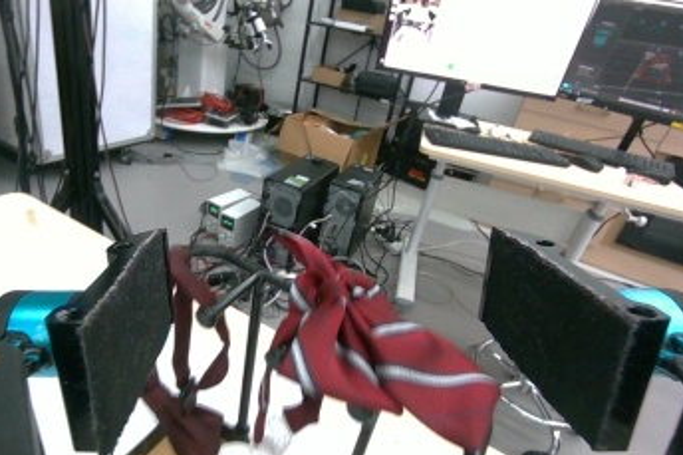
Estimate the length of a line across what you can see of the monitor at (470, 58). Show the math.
True size ≈ 58.9 cm
Opposite edges: (380, 58), (568, 58)
Size in the image = 568 - 380 = 188 px
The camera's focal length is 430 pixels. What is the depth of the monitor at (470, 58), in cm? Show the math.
Depth = focal length * true size / size in the image = 430 * 58.9 / 188 = 134.7 cm
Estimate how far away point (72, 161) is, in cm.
135.0
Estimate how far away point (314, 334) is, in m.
0.20
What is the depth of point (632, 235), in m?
2.07
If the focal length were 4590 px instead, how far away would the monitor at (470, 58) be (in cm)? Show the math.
Depth = focal length * true size / size in the image = 4590 * 58.9 / 188 = 1438.0 cm
